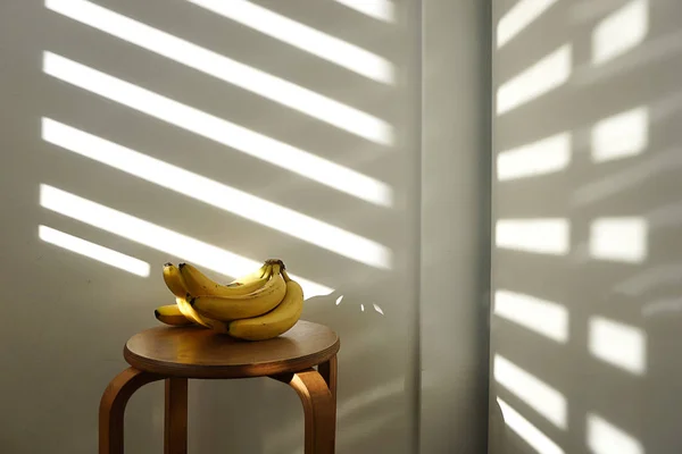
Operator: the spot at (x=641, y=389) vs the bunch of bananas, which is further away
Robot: The bunch of bananas
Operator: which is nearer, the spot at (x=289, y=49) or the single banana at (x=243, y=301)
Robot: The single banana at (x=243, y=301)
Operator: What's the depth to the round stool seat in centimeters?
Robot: 107.1 centimeters
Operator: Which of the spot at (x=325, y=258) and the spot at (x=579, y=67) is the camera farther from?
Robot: The spot at (x=325, y=258)
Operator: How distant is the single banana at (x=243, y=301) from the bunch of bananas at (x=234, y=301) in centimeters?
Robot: 1.6 centimeters
